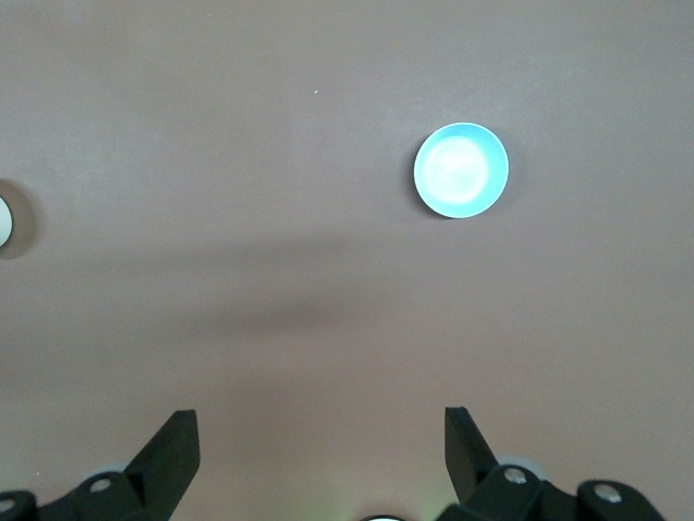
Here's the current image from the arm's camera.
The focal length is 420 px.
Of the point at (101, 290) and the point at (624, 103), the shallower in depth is the point at (624, 103).
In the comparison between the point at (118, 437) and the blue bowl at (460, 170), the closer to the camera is the blue bowl at (460, 170).
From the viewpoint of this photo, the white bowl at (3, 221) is 61.4cm away.
